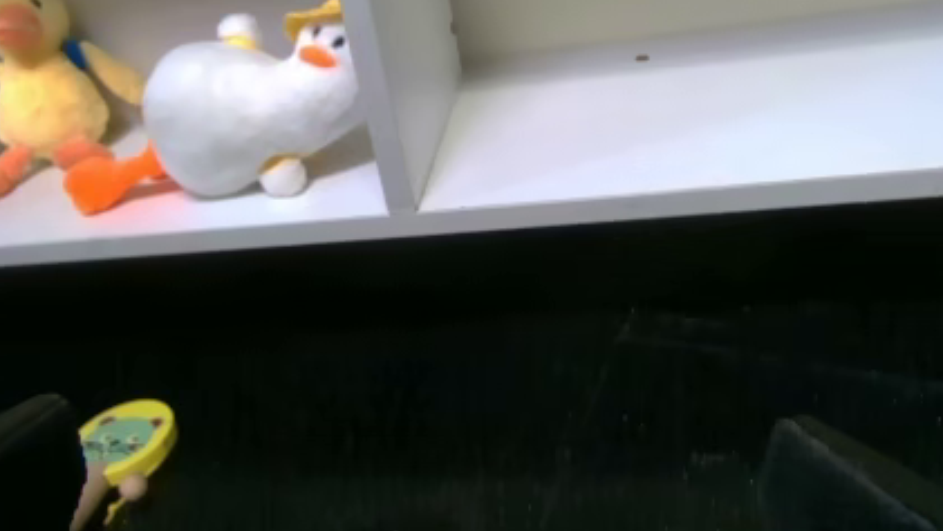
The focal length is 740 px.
**Question:** After exchanging the two side halves of this picture, would the right half contain the yellow duck plush at (48, 108)?
**Answer:** yes

**Question:** Imagine a barrier running down the right edge of the frame. Which would be nearer to it sideways, the white goose plush at (247, 108) or the yellow duck plush at (48, 108)?
**Answer:** the white goose plush

